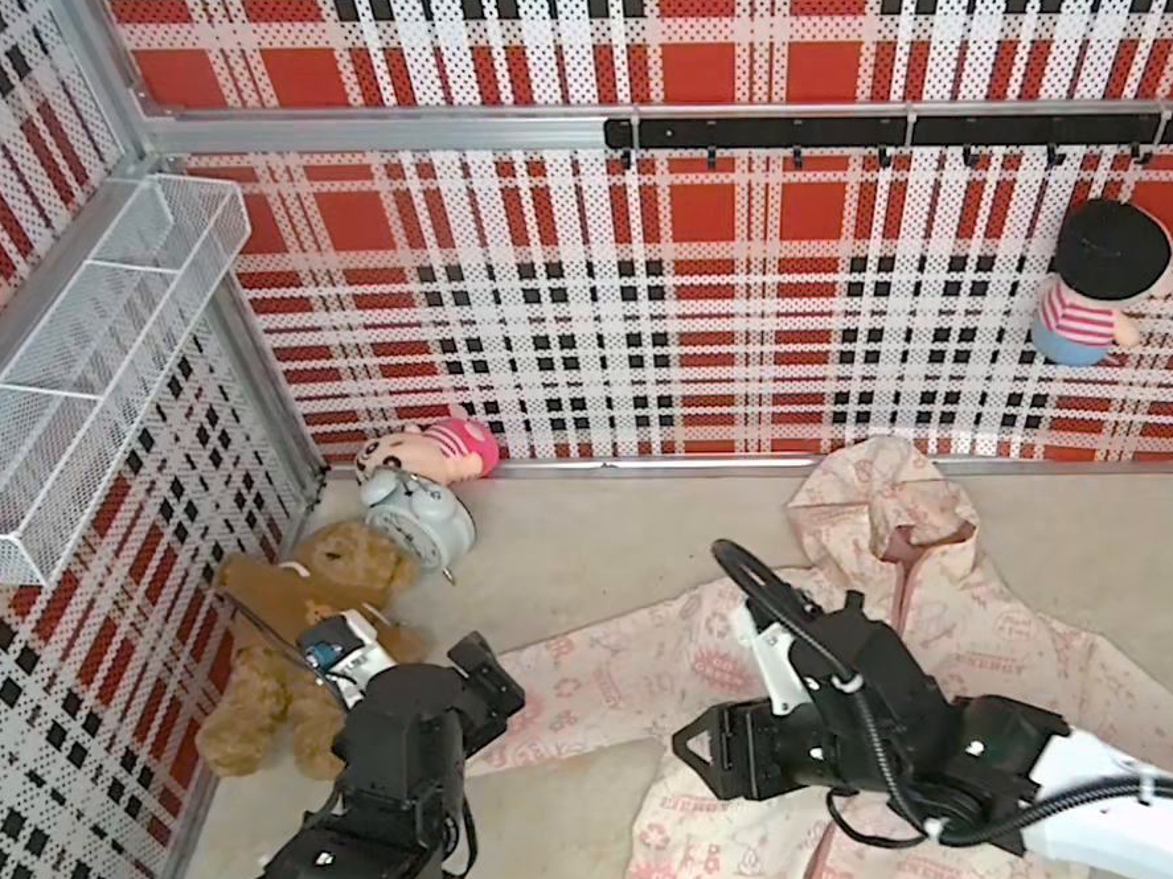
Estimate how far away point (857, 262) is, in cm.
106.6
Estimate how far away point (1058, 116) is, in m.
0.91
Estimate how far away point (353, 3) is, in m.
0.84
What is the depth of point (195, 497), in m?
1.04
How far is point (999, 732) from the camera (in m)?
0.57
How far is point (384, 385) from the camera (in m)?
1.19
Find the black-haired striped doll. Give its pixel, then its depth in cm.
(1108, 253), 94.2 cm
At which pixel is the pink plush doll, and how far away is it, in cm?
(448, 451), 117.7 cm
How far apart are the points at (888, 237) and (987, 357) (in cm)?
22.5
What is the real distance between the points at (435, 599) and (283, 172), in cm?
46.6
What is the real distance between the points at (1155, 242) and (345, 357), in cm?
89.7
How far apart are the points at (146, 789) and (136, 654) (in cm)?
13.3
